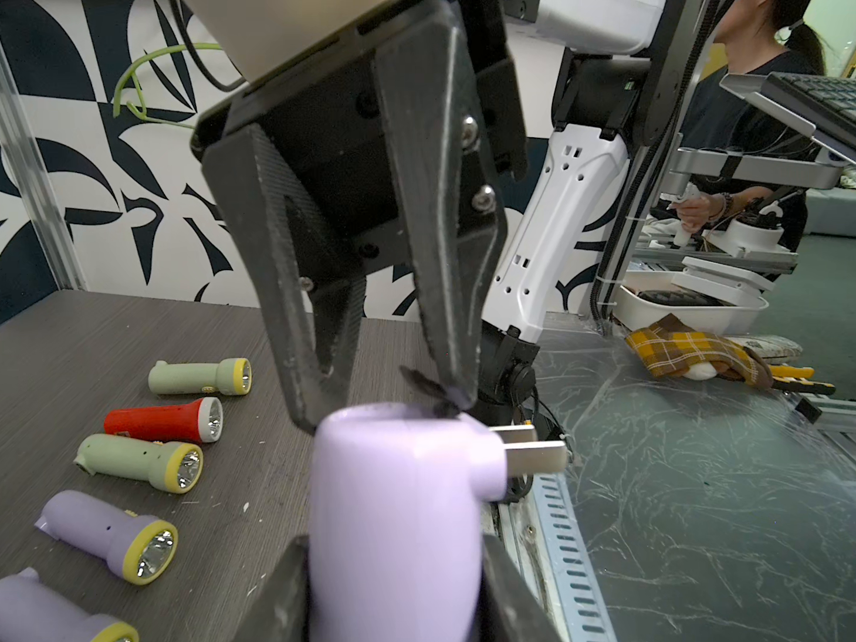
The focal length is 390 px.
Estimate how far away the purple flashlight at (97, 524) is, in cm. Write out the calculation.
Physical size: about 12.0 cm
Edges: (49, 500), (169, 562)
Size in the image = sqrt((169 - 49)^2 + (562 - 500)^2) = 135 px
Distance = focal length * physical size / size in the image = 390 * 12.0 / 135 = 34.7 cm
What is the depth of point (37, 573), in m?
0.338
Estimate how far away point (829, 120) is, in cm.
41.7
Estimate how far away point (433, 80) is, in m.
0.093
